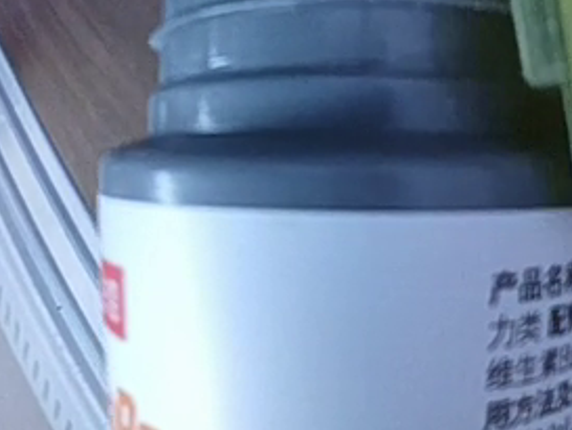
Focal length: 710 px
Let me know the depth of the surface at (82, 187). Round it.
24 centimetres

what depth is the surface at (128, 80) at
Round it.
20 centimetres

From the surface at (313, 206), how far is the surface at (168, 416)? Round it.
2 centimetres

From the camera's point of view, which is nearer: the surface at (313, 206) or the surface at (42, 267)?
the surface at (313, 206)

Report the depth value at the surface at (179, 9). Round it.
6 centimetres

